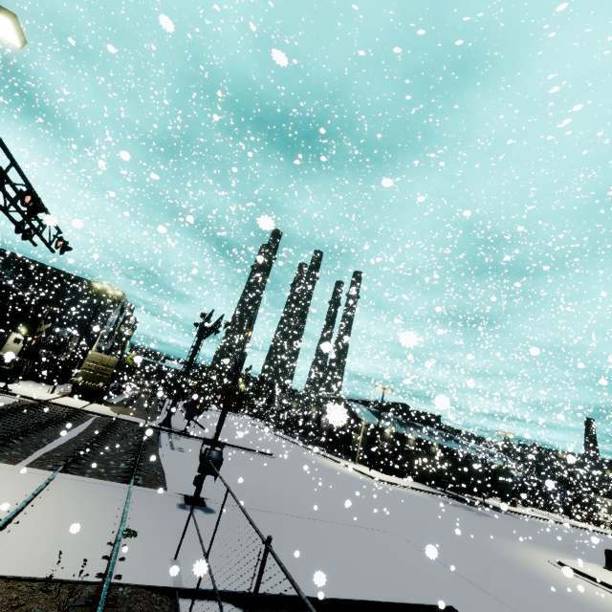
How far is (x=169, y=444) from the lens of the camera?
19891mm

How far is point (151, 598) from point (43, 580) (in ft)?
5.61

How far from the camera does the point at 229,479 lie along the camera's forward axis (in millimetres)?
15398

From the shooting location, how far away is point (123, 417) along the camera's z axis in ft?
77.5

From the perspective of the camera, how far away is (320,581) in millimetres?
2830

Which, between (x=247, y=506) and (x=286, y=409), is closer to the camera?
(x=247, y=506)

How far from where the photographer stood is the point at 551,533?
98.0 feet

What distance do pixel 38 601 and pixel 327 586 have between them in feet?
18.5

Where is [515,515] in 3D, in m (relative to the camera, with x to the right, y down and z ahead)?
(24.72, 24.72, 36.03)

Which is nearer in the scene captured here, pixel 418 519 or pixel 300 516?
pixel 300 516

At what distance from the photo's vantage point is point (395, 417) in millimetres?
49156

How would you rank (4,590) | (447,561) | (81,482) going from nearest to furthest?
(4,590) < (81,482) < (447,561)

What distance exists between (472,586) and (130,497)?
11.0 m

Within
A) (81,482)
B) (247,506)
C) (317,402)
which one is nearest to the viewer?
(81,482)

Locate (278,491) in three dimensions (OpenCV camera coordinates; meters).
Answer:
(-1.40, 9.54, 15.70)

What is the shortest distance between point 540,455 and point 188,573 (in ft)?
262

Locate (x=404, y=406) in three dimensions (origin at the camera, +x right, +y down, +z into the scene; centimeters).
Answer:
(1642, 1690, 5125)

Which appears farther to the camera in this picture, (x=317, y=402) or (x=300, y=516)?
(x=317, y=402)

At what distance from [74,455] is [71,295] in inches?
2061

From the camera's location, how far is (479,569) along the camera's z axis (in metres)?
12.5

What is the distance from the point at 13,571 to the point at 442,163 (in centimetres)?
1158

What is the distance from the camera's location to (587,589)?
1413 cm

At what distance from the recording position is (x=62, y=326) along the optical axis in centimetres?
4050
